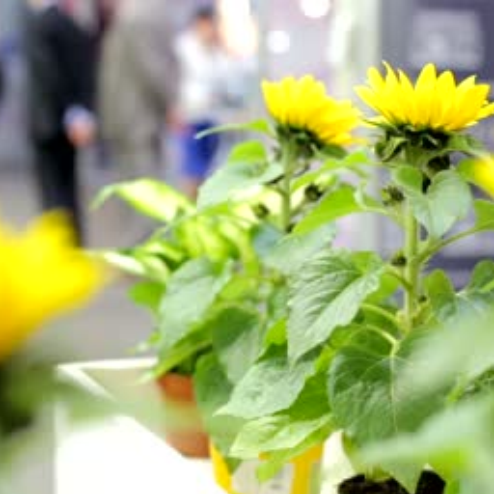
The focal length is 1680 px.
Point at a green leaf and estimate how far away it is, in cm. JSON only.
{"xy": [379, 398], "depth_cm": 115.4}
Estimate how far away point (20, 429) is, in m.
0.759
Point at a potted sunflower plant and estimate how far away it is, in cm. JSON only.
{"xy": [240, 255], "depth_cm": 162.5}
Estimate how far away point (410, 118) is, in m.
1.189
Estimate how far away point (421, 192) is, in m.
1.190
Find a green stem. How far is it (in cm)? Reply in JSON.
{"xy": [411, 267], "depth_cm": 128.0}
